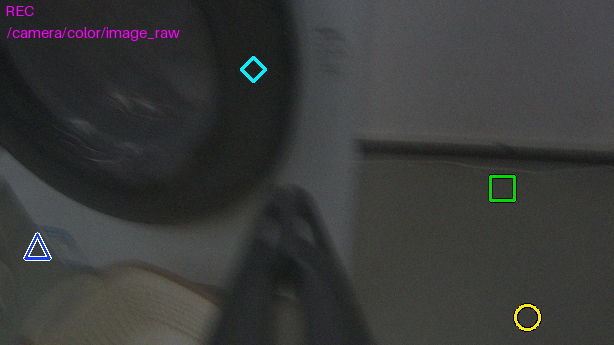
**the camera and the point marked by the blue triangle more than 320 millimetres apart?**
yes

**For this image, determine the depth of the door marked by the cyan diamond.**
The door marked by the cyan diamond sits 332 millimetres from the camera.

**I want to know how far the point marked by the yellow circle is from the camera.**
The point marked by the yellow circle has a depth from the camera of 623 millimetres.

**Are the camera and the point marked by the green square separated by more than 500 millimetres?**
yes

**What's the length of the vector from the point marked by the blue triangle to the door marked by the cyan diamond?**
From the point marked by the blue triangle to the door marked by the cyan diamond it is 804 millimetres.

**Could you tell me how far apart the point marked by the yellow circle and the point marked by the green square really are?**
The 3D distance between the point marked by the yellow circle and the point marked by the green square comes to 373 millimetres.

